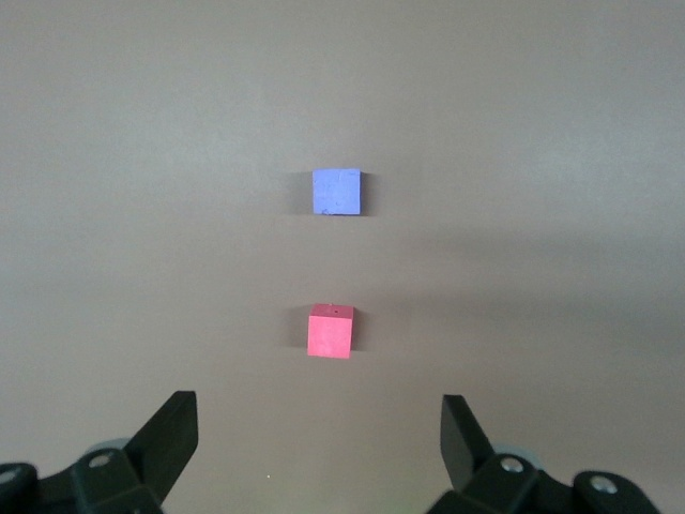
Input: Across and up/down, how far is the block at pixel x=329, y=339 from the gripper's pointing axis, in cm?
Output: left: 1.4 cm, down: 8.4 cm
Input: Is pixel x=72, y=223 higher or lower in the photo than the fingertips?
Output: higher
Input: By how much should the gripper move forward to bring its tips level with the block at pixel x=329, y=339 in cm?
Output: 41.1 cm
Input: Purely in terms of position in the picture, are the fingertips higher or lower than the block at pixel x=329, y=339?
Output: lower
